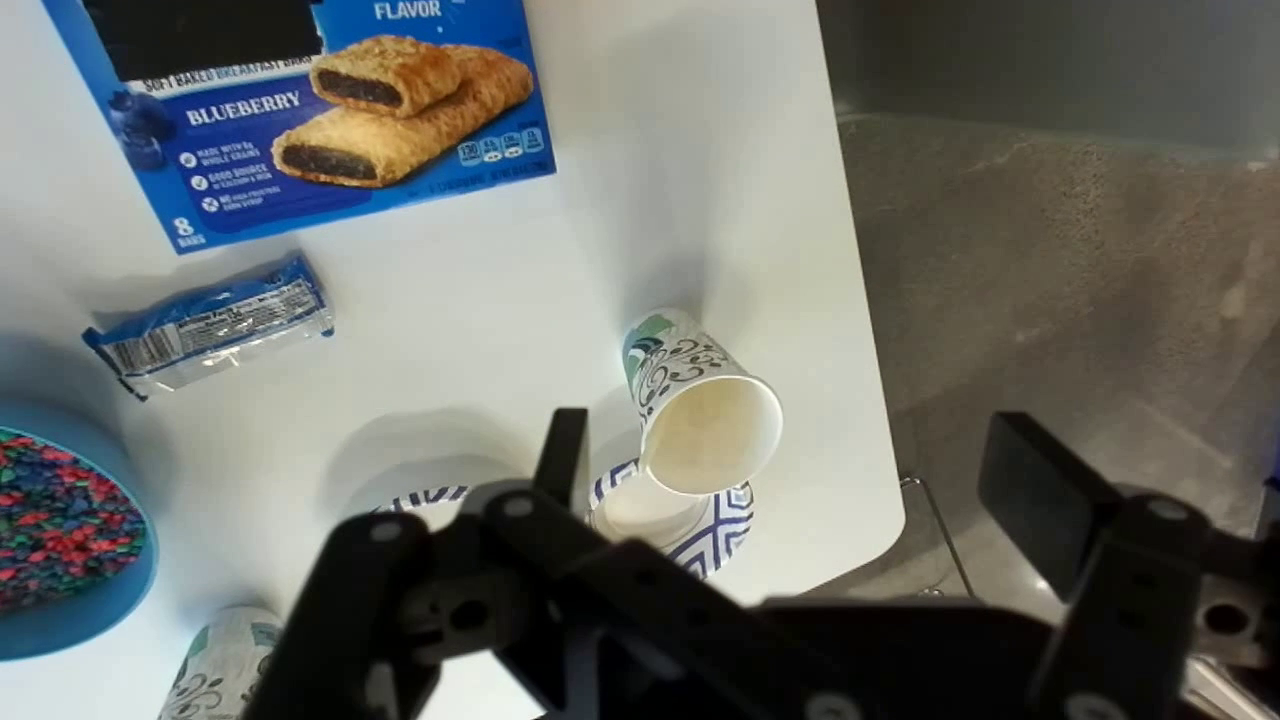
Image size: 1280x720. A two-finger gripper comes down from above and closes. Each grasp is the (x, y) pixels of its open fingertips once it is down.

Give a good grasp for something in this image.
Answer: [[188, 280], [247, 365]]

